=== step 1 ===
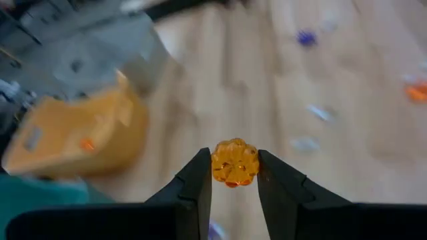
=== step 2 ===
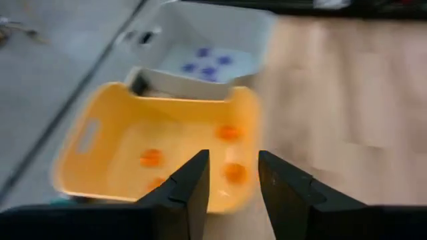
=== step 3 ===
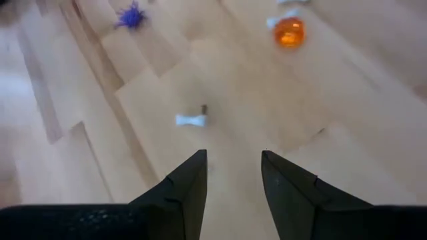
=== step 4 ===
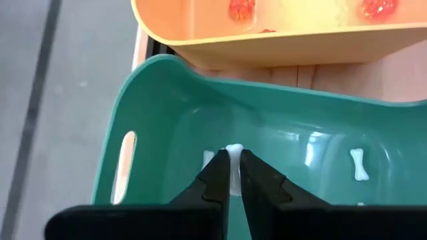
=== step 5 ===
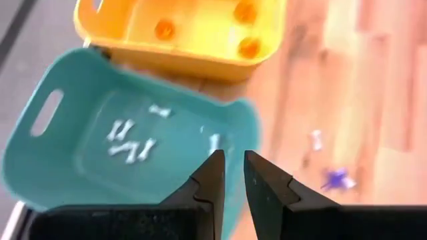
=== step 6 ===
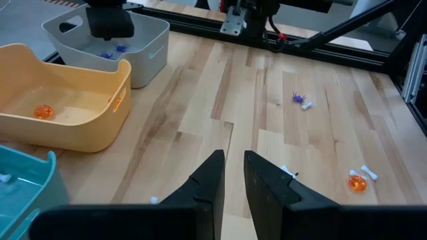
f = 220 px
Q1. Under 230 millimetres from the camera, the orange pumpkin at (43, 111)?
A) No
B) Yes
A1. A

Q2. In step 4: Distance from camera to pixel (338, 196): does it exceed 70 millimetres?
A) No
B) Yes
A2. B

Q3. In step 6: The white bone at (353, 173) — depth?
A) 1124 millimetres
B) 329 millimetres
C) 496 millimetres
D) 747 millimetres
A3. B

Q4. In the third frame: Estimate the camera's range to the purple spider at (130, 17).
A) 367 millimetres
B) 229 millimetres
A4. B

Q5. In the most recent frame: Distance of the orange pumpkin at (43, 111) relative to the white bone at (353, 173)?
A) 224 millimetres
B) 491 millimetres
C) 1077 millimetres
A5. B

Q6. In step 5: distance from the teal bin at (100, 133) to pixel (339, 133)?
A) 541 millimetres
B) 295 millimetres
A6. B

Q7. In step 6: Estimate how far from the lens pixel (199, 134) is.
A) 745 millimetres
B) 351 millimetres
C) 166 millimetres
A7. B

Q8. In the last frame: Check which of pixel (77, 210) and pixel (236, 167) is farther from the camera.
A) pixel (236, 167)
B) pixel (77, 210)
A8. A

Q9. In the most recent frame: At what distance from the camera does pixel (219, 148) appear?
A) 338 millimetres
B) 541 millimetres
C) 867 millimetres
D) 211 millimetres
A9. A

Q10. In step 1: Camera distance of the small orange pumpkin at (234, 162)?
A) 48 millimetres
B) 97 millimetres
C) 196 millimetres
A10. B

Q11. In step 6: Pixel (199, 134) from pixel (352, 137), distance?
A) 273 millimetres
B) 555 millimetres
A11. A

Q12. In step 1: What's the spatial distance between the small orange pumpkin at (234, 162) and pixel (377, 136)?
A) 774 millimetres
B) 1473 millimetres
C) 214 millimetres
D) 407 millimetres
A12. C

